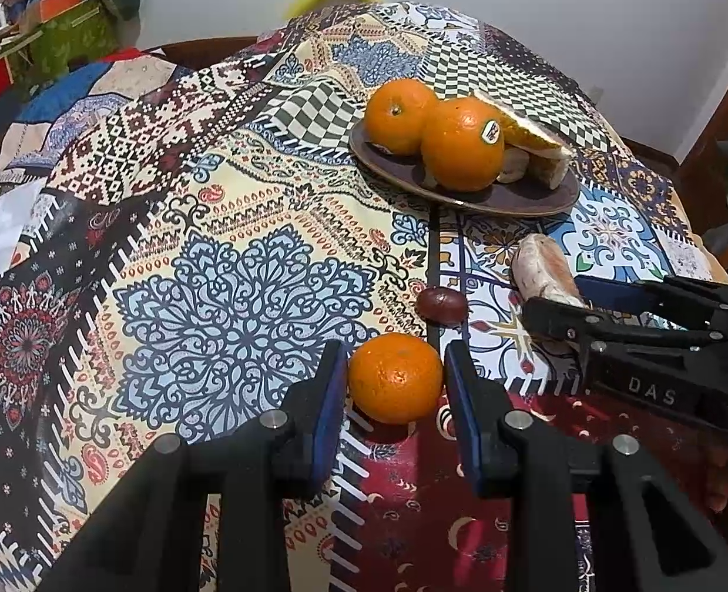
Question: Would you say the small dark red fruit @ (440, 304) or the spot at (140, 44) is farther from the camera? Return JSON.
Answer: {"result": "spot at (140, 44)"}

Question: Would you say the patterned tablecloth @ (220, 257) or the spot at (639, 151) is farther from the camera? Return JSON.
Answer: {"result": "spot at (639, 151)"}

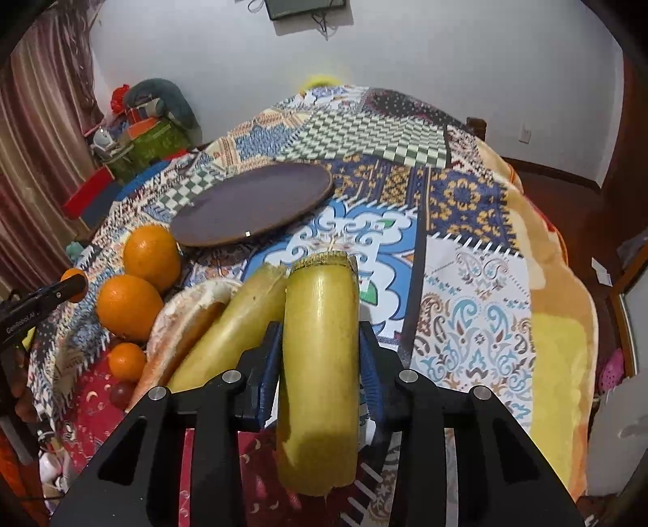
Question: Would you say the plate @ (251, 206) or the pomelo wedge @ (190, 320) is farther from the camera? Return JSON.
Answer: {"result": "plate"}

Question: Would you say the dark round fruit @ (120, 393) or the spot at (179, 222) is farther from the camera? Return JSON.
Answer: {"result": "spot at (179, 222)"}

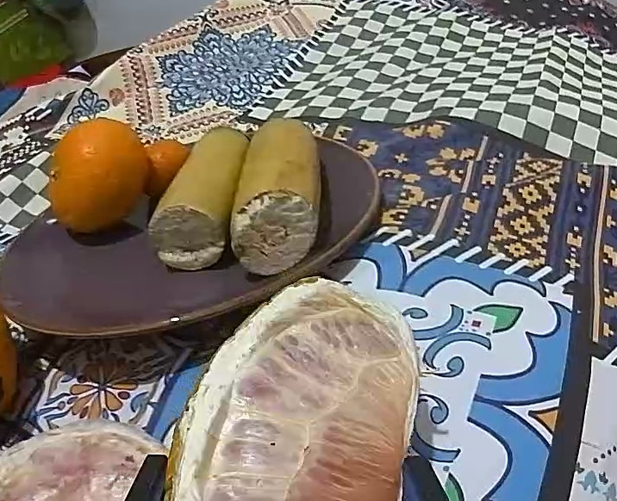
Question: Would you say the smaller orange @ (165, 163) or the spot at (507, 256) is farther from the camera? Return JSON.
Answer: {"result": "smaller orange @ (165, 163)"}

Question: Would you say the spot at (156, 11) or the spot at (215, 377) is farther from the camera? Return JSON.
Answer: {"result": "spot at (156, 11)"}

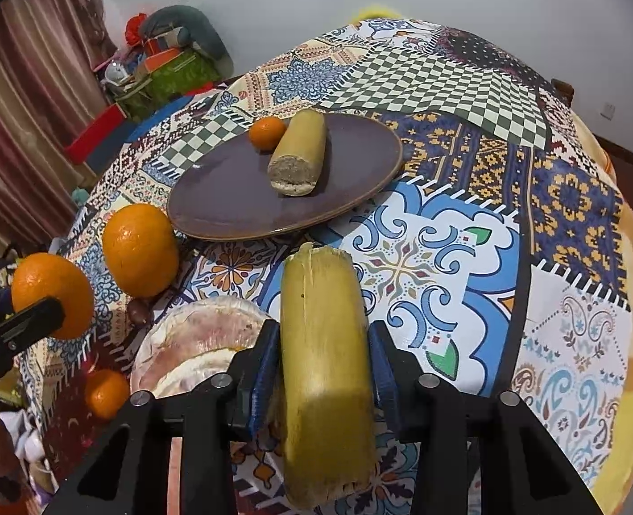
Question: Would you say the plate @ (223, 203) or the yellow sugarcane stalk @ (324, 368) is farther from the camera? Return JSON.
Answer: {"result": "plate"}

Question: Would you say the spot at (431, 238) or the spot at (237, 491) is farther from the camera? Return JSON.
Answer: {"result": "spot at (431, 238)"}

